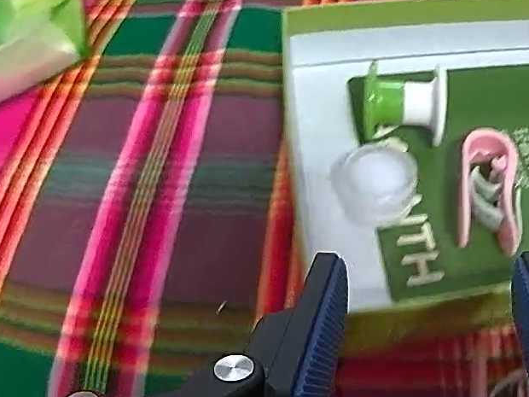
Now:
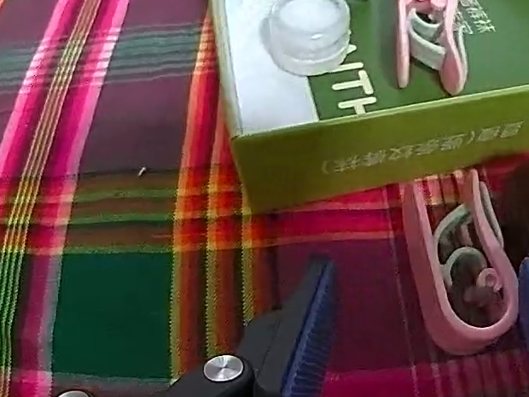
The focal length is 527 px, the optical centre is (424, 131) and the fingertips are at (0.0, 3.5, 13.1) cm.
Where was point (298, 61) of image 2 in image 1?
[367, 215]
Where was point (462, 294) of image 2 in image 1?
out of view
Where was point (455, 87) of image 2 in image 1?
[510, 250]
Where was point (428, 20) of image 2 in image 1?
[489, 180]
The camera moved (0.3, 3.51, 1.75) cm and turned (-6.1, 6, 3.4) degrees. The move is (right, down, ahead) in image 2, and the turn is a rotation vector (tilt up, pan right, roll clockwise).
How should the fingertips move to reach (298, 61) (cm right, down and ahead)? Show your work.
In image 1: (367, 215)
Lens distortion: small
Corrected for the turn = (367, 215) rotated by (6.1, -6, -3.4) degrees = (315, 164)
Parallax in y = 164 - 61 = 103 px
Pixels from centre = 164 - 131 = 33 px
Depth = (focal length * move down - pixels from centre * move ahead) / parallax = (527 * 3.51 - 33 * 1.75) / 103 = (1849.77 - 57.75) / 103 = 1792.02 / 103 = 17.4 cm
Right of the camera ≈ -4.3 cm
Down from the camera ≈ -2.4 cm
Offset = (right, down, depth) - fingertips = (-4.3, -2.4, 17.4) - (0.0, 3.5, 13.1) = (-4.3, -5.9, 4.3) cm
Would the fingertips close on that exact spot? no
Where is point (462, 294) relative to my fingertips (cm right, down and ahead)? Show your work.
In image 1: out of view, so can't triangulate
Depth by eye ≈ 13.0 cm
Right of the camera ≈ 1.0 cm
Down from the camera ≈ 4.2 cm
Offset = (right, down, depth) - fingertips = (1.0, 4.2, 13.0) - (0.0, 3.5, 13.1) = (1.0, 0.7, -0.1) cm
Would the fingertips close on that exact spot? yes
